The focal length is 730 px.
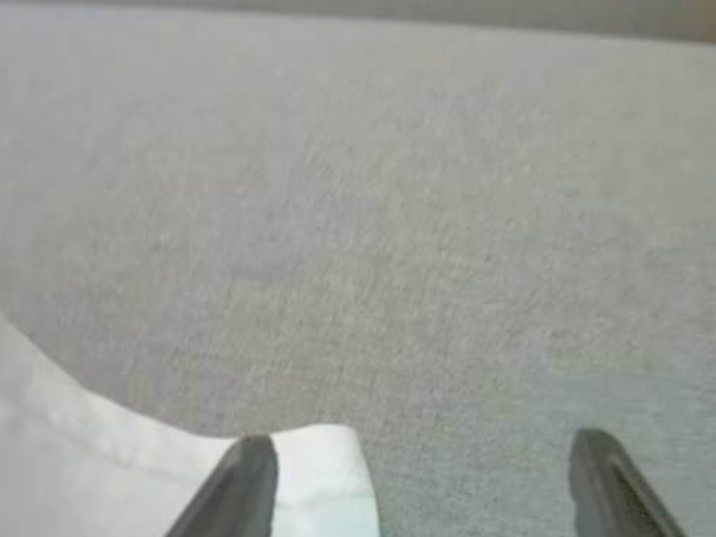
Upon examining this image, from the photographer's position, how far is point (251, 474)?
3.80 inches

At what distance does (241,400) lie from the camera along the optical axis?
0.593 feet

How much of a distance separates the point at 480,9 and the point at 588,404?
0.378 m

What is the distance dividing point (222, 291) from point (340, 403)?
0.053 m

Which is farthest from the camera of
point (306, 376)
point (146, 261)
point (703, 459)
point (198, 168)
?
point (198, 168)

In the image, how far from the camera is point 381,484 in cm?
16.1

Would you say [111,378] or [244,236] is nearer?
[111,378]

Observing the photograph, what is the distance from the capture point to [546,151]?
252 mm

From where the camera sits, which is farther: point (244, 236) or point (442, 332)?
point (244, 236)

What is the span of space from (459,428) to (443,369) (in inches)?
0.72

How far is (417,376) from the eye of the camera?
0.182 m

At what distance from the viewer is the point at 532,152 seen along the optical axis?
0.251 metres

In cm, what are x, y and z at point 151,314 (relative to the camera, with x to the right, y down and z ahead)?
(-5.6, 1.3, 20.4)

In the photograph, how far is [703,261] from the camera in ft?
0.678

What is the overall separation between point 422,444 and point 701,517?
0.065m

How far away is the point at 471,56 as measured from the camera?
0.313 metres

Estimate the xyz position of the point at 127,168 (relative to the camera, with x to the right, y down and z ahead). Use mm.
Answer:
(-76, -32, 257)

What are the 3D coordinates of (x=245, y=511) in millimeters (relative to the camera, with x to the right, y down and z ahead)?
(-14, 31, 90)

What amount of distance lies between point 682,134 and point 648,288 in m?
0.084

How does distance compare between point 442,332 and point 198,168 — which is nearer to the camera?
point 442,332

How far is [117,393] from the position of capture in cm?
18.5

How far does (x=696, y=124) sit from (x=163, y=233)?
18.7cm

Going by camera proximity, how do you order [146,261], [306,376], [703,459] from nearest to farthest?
[703,459]
[306,376]
[146,261]
